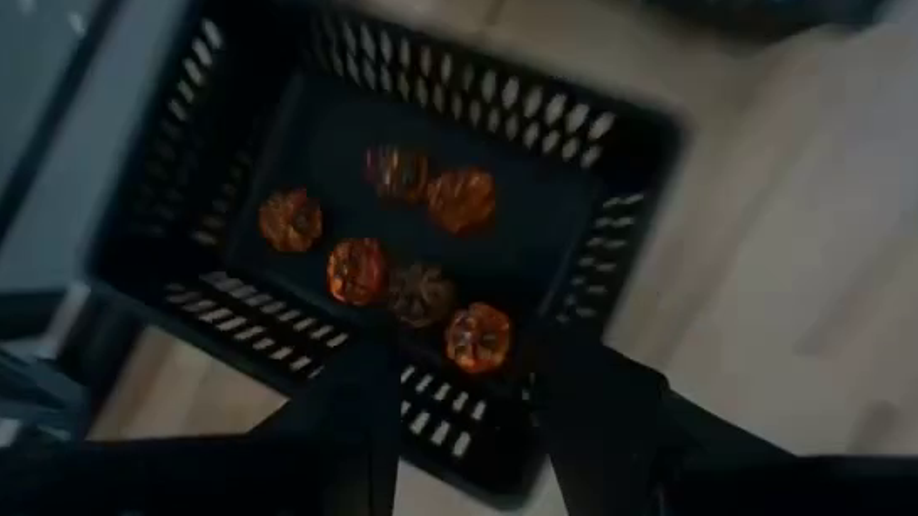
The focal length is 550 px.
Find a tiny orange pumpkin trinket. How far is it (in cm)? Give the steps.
Location: (357, 258)
Endpoints: (357, 238), (357, 304)
Apparent size = 304 - 238 = 66 px
Real size: about 2.3 cm
Distance from the camera = focal length * real size / apparent size = 550 * 2.3 / 66 = 19.2 cm
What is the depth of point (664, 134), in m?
0.135
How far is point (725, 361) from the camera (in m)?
0.175
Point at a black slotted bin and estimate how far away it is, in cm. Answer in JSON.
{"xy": [300, 81], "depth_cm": 20.9}
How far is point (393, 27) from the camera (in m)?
0.155
